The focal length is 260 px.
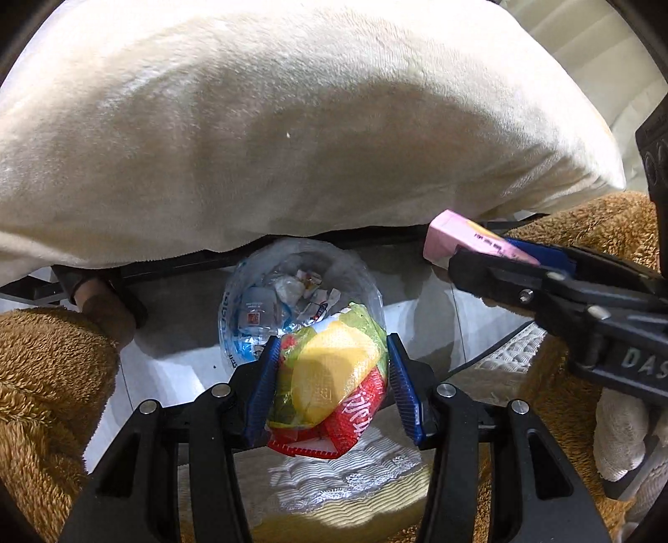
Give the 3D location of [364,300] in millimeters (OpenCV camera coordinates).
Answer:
(46, 35, 414)

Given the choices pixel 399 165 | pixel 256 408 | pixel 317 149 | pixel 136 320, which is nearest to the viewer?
pixel 256 408

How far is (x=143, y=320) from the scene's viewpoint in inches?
15.81

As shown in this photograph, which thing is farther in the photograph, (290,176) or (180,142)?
(290,176)

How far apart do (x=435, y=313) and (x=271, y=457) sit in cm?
46.8

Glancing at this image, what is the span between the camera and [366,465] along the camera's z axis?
0.812 ft

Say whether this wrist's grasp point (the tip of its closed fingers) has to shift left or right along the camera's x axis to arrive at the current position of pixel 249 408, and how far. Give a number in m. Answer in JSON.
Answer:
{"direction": "left", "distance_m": 0.026}

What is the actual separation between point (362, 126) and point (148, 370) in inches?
21.38

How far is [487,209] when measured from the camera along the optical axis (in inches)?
8.93

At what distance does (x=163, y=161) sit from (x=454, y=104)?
132 mm

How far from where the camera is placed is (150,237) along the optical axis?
4.88 inches

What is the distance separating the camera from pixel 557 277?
6.7cm

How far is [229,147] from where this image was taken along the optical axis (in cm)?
8.8

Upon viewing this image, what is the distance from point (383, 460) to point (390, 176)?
30.1cm

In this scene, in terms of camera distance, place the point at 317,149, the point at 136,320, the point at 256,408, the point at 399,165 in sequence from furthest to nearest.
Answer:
the point at 136,320 → the point at 399,165 → the point at 317,149 → the point at 256,408

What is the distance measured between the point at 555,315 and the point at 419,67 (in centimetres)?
11.0

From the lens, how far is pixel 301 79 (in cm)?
7.1

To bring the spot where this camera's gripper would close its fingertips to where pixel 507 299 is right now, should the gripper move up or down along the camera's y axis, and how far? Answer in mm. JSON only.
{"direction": "up", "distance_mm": 27}

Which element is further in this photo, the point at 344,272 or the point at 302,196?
the point at 344,272

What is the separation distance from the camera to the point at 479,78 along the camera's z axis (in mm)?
89

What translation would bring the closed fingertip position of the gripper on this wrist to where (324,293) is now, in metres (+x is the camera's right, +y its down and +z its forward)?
(-0.021, -0.007, 0.348)

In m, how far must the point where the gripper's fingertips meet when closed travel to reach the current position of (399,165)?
0.11

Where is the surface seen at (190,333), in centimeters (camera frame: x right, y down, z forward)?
(-27.7, 10.5, 42.9)

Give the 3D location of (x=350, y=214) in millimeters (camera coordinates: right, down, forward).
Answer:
(11, -47, 187)

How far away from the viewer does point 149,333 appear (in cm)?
40.4

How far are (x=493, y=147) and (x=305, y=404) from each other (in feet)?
0.58

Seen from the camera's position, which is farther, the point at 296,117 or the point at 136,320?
the point at 136,320
